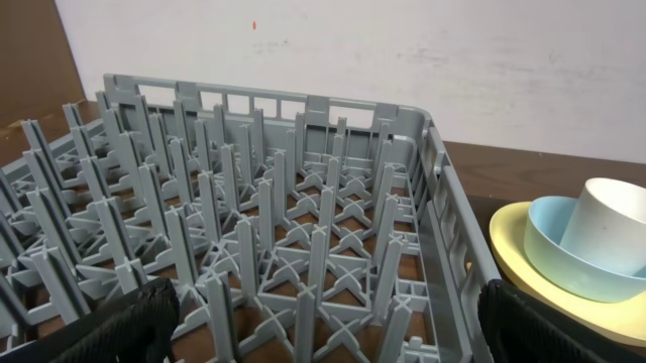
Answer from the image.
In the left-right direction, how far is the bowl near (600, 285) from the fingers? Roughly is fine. Right: 24 centimetres.
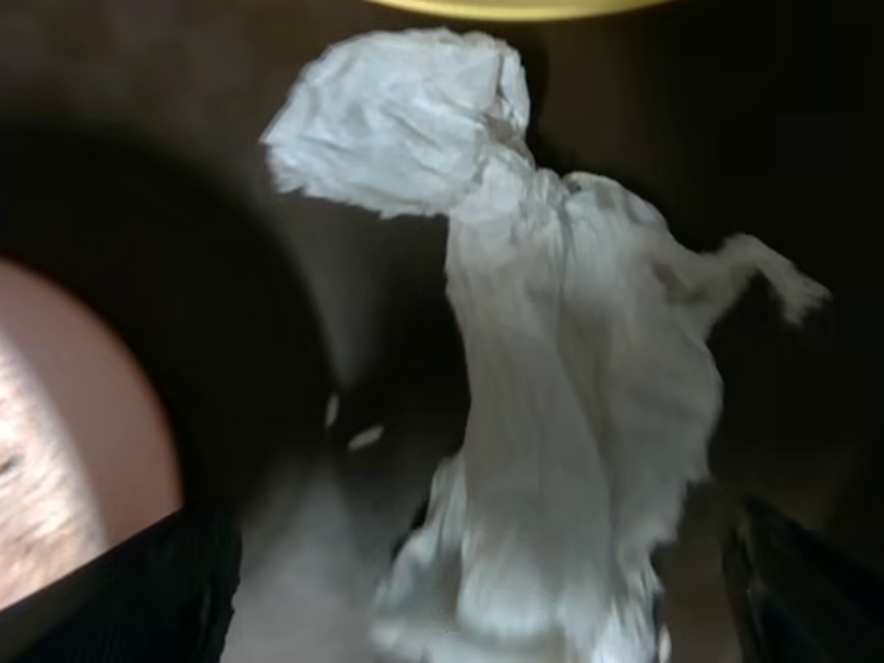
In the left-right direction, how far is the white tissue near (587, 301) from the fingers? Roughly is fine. Right: 2 centimetres.
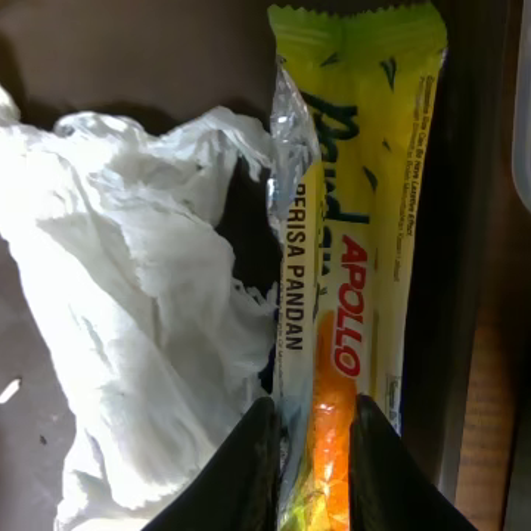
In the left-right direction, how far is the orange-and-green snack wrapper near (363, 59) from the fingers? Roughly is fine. Right: 1 centimetre.
